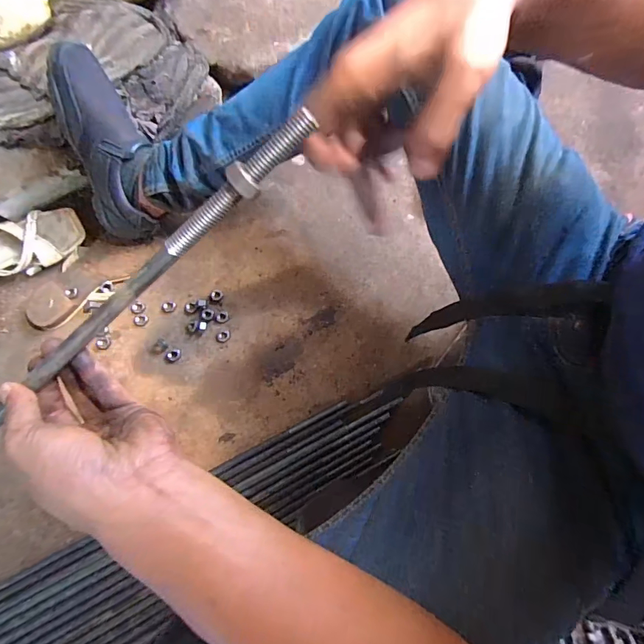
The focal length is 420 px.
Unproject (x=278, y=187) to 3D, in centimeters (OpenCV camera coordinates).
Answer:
(-7.7, -24.0, 74.8)

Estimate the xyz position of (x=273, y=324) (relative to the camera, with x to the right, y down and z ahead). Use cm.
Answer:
(-8.0, 0.4, 69.4)

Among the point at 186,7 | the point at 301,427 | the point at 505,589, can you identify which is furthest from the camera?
the point at 186,7

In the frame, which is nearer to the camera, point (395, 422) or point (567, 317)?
point (567, 317)

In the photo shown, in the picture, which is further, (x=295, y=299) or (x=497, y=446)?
(x=295, y=299)

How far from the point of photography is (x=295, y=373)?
2.233 feet

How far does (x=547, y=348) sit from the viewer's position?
1.199 ft

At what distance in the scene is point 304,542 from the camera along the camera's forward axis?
238 millimetres

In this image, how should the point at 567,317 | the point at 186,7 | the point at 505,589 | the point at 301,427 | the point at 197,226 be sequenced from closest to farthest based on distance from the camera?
the point at 197,226 → the point at 505,589 → the point at 567,317 → the point at 301,427 → the point at 186,7

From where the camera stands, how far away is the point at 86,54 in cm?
58.1

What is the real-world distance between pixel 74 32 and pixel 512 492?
35.39 inches

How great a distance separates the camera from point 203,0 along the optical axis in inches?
28.85

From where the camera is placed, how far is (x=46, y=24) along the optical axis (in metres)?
0.665

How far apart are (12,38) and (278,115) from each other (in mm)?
490

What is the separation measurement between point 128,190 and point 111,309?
0.444m

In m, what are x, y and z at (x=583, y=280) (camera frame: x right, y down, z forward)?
(0.228, -0.036, 0.365)

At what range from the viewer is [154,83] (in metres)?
0.686

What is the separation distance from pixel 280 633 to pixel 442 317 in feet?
1.163

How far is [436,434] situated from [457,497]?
0.052 meters

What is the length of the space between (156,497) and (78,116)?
1.851 ft

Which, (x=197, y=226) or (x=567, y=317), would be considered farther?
(x=567, y=317)

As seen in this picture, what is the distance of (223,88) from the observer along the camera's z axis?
0.743 m

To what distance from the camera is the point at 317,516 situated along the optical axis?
61.2 cm
